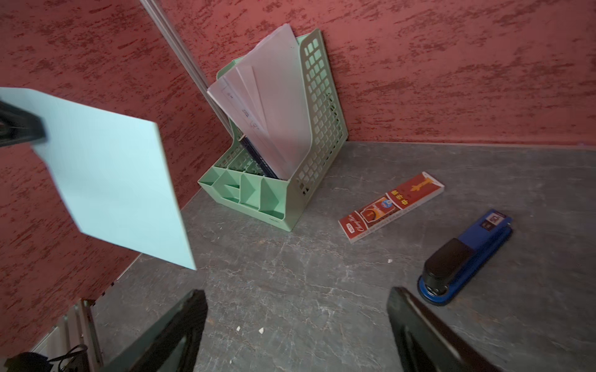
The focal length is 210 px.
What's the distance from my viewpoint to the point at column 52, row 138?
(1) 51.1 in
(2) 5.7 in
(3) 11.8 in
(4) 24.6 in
(2)
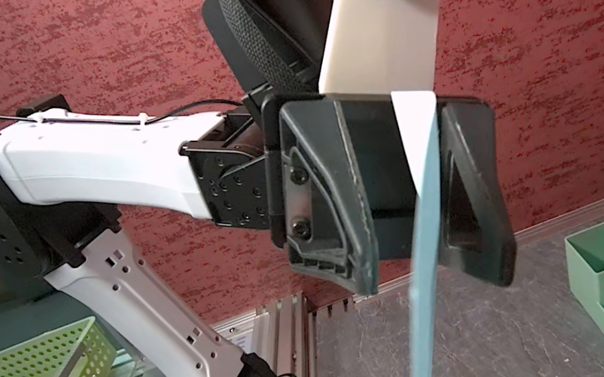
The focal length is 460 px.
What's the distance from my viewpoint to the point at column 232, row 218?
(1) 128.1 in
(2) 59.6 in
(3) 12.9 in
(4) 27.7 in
(3)
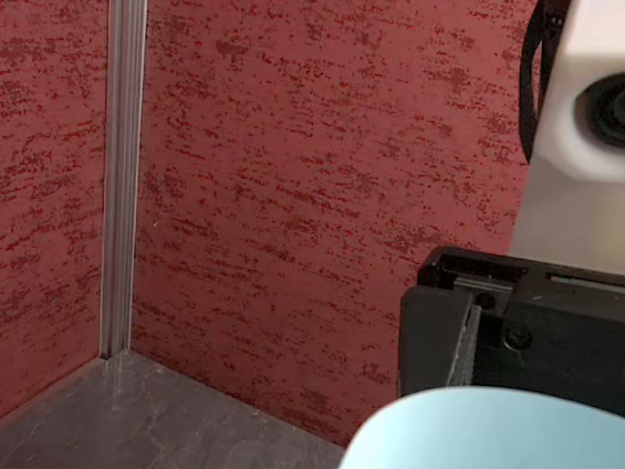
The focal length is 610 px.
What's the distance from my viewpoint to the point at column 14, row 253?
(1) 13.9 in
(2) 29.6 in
(2)
